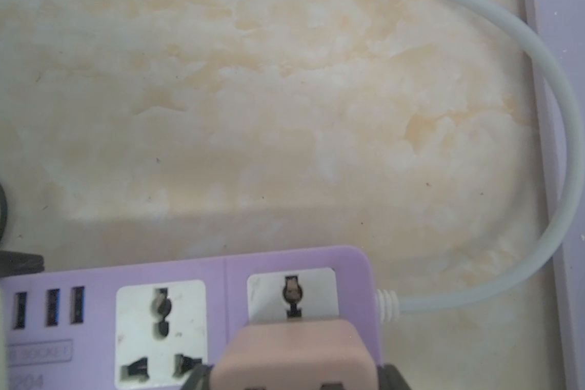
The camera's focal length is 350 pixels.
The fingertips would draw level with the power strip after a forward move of two centimetres.
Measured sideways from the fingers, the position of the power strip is six centimetres to the left.
